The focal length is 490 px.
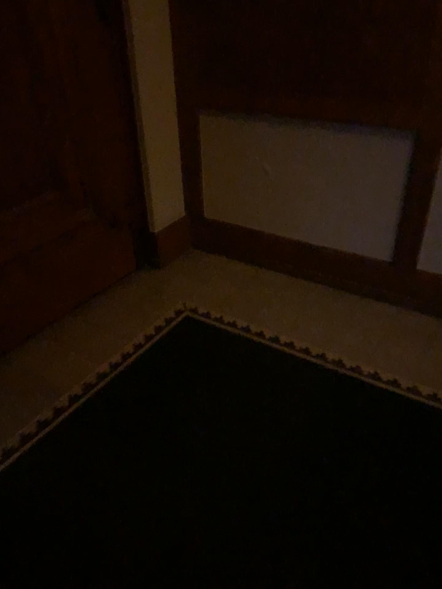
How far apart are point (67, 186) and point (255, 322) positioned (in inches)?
44.1

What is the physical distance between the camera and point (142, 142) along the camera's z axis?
2555 mm

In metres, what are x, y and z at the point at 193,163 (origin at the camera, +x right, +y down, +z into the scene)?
(-0.16, -0.73, 2.86)

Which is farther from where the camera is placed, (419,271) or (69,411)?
(419,271)

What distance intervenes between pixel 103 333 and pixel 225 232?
1000 mm

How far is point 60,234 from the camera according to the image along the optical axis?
7.60ft

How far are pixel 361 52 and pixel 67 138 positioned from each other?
4.39ft

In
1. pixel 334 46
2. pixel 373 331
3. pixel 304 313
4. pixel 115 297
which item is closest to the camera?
pixel 334 46

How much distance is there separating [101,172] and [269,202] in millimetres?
915

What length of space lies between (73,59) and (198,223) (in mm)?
1198

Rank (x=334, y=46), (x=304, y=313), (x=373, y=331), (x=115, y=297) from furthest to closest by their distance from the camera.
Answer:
(x=115, y=297) → (x=304, y=313) → (x=373, y=331) → (x=334, y=46)

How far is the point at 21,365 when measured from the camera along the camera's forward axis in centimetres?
221

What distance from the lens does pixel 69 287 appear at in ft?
8.03

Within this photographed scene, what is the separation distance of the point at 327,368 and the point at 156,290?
1077 millimetres

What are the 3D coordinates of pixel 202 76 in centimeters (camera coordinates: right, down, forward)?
(-9, -111, 255)

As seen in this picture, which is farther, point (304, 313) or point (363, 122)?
point (304, 313)

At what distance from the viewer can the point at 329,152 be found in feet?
7.81

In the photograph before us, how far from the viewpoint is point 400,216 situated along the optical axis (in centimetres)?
232

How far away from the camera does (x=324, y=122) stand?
2.30 metres

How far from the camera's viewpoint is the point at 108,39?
7.45 feet

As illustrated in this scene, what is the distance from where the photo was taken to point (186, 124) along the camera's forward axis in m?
2.75

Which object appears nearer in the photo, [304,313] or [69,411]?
[69,411]

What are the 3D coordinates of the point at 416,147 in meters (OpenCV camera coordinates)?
(0.86, -0.62, 2.13)
